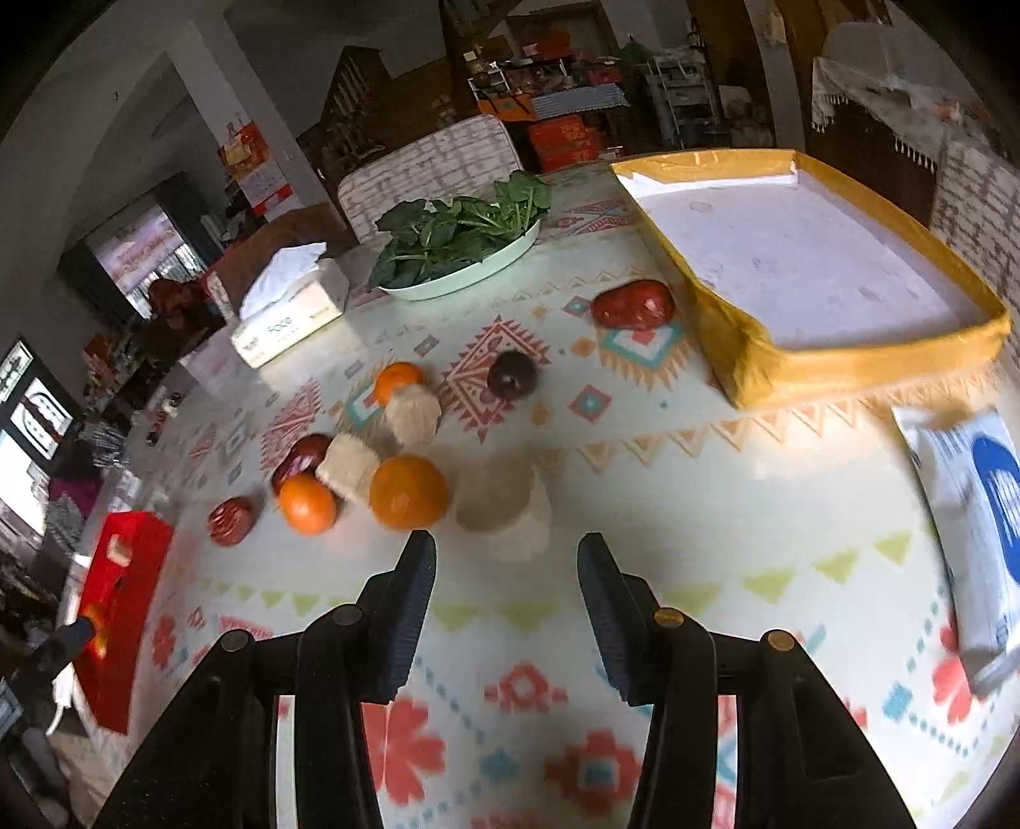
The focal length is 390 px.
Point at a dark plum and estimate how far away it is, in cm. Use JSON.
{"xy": [510, 374], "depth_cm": 19.2}
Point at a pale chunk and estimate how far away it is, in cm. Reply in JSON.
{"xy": [414, 416], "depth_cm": 19.6}
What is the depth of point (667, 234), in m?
0.258
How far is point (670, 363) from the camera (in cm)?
18.4
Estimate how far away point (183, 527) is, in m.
0.268
